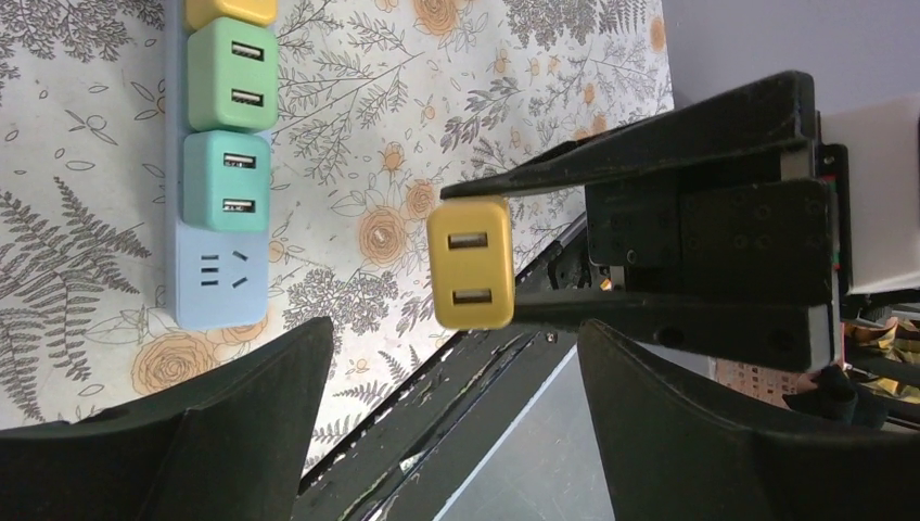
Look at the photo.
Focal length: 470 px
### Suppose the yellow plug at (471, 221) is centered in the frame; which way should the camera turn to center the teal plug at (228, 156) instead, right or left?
left

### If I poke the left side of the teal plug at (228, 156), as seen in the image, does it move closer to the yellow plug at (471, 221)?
yes

